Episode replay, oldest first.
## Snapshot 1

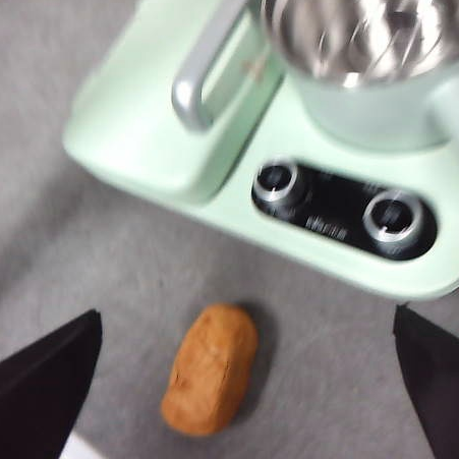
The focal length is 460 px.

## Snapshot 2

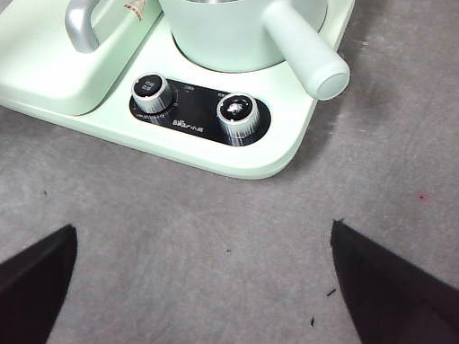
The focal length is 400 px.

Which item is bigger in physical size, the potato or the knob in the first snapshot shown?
potato
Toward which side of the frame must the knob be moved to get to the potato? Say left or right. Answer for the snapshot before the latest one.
left
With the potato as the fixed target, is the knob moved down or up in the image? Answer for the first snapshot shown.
down
